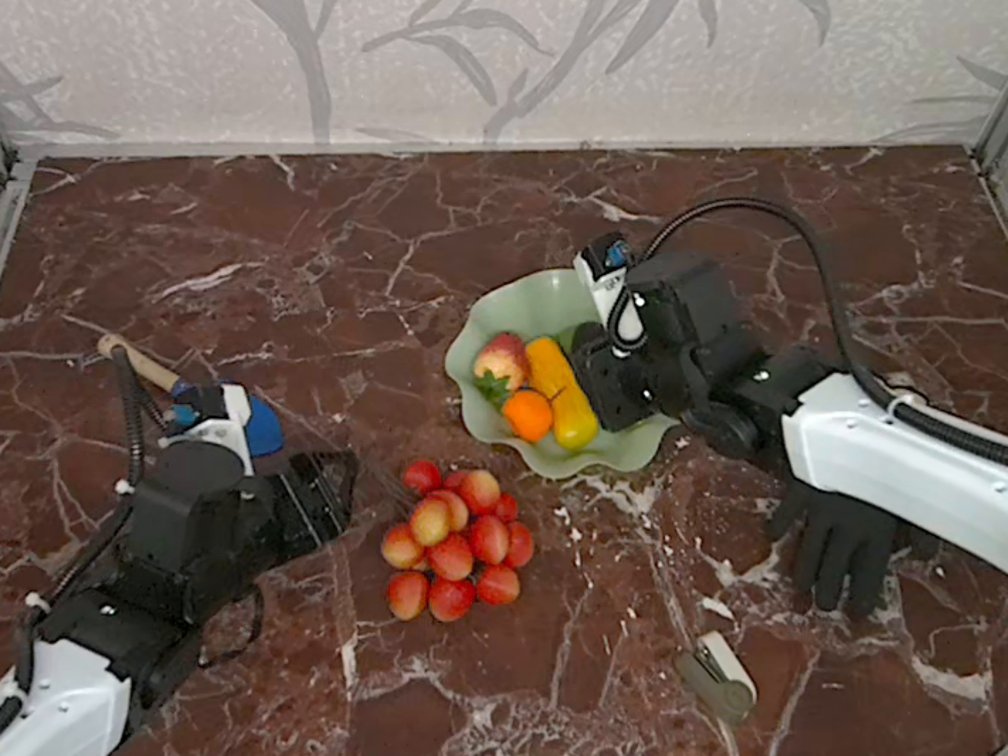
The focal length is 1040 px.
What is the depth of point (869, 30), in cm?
116.3
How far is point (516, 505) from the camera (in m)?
0.938
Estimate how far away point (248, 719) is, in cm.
83.7
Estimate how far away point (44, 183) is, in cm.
121.9
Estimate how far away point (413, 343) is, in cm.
107.2
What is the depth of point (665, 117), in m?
1.251
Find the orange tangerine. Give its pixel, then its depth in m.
(526, 413), 0.975 m
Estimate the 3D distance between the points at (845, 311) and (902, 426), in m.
0.546
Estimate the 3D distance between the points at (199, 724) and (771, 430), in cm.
51.9
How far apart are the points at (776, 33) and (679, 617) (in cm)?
64.2
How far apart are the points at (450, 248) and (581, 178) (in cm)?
18.8
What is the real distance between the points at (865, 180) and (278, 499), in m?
0.807
